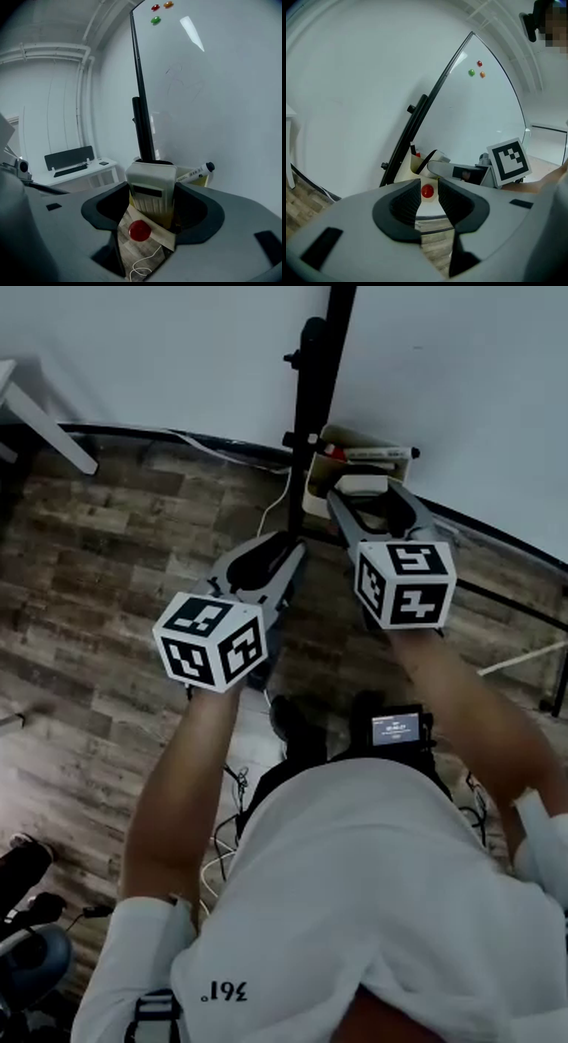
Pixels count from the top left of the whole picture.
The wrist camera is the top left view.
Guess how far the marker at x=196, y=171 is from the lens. Depth: 10.6 cm.
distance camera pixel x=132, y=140 About 87.5 cm.
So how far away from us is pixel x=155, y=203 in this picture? Depth: 7.4 cm.
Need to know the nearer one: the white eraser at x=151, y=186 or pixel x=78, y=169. Closer: the white eraser at x=151, y=186
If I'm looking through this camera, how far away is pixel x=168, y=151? Depth: 15.6 cm.
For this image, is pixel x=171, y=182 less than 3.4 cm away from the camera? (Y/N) N.
